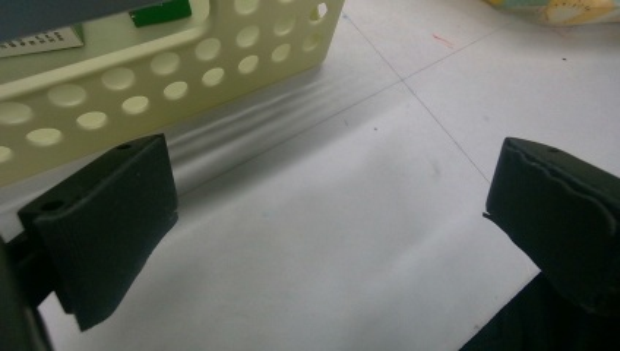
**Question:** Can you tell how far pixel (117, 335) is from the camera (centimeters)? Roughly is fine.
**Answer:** 10

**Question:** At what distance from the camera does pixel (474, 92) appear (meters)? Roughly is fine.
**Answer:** 0.17

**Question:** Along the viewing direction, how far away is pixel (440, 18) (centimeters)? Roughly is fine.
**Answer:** 19

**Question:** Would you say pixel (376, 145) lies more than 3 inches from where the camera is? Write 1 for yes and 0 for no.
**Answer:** 1

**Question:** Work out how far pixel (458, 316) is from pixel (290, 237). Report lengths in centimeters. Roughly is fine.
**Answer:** 7

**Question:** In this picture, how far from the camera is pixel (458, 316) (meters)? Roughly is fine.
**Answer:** 0.12

